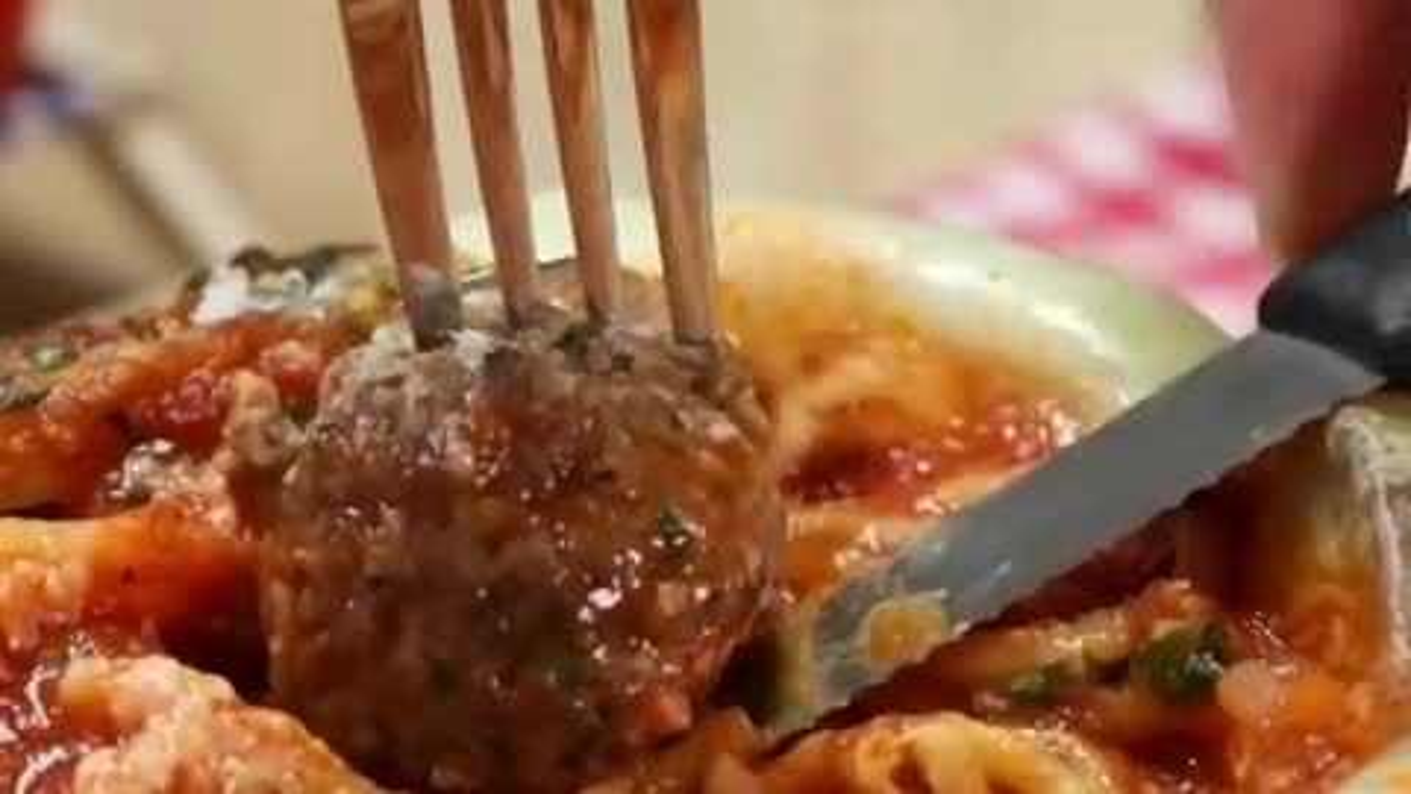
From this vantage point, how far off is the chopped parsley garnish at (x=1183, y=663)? 39.4 centimetres
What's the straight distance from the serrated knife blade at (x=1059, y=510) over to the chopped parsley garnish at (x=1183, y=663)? 1.9 centimetres
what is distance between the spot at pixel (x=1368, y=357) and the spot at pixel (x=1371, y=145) 5.3 centimetres
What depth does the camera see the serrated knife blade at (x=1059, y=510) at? 38.9 centimetres
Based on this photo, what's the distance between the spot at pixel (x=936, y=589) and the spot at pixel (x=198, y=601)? 7.2 centimetres
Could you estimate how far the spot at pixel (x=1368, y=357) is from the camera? 39.7 centimetres
